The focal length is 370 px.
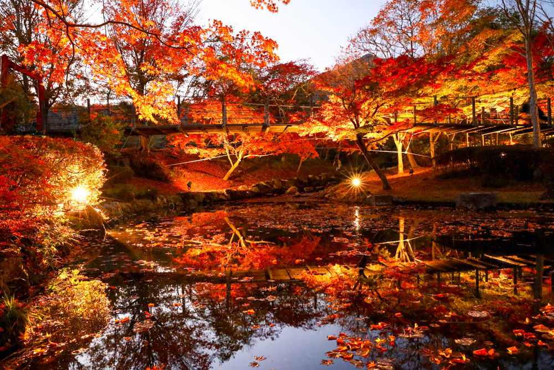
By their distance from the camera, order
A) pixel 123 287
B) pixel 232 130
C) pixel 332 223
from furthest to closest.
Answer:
pixel 232 130 → pixel 332 223 → pixel 123 287

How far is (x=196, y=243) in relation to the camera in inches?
328

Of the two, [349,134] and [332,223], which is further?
[349,134]

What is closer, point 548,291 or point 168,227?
point 548,291

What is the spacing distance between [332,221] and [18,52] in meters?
17.7

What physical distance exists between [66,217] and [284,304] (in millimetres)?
5701

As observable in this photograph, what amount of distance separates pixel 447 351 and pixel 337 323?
111 centimetres

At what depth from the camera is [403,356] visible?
10.2 ft

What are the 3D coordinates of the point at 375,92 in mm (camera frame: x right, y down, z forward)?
(4333, -4077, 16125)

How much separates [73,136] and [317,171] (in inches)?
752

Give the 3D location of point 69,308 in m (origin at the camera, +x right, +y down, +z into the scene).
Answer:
(-2.59, 1.54, 4.57)

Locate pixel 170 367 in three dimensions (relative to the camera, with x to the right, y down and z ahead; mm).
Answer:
(-918, 1568, 3148)

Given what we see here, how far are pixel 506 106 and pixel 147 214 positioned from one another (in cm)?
1988

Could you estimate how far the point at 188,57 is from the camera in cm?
989

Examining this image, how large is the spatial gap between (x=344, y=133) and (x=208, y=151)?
985 cm

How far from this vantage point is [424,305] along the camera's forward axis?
13.6ft

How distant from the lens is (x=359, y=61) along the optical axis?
77.8 ft

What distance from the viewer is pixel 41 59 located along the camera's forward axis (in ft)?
27.8

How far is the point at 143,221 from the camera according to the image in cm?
1264

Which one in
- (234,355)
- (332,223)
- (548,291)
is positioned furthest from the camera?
(332,223)

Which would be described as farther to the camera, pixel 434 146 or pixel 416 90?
pixel 434 146

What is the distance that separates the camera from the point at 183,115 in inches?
819

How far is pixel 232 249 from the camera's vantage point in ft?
25.0
